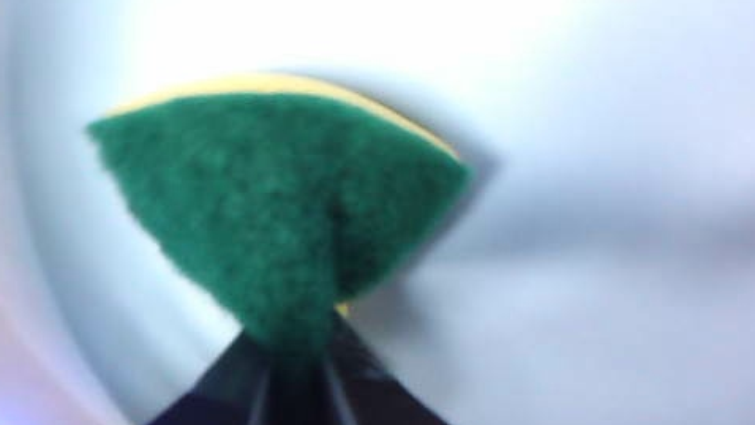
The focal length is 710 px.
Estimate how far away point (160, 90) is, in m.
0.178
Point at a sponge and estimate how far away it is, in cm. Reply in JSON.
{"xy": [285, 188], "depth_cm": 14.6}
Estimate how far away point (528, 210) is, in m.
0.172
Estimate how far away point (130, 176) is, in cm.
15.9
